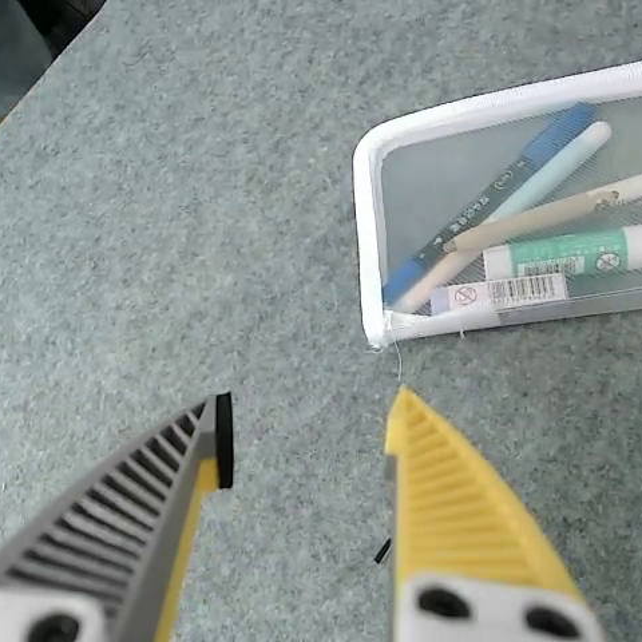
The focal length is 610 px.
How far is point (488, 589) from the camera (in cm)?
7.5
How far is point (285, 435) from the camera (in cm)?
32.3
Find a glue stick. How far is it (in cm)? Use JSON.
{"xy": [591, 250], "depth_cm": 28.3}
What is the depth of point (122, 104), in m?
0.44
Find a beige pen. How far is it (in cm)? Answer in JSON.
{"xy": [585, 207], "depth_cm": 29.7}
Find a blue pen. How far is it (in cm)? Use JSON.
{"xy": [506, 186], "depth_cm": 31.5}
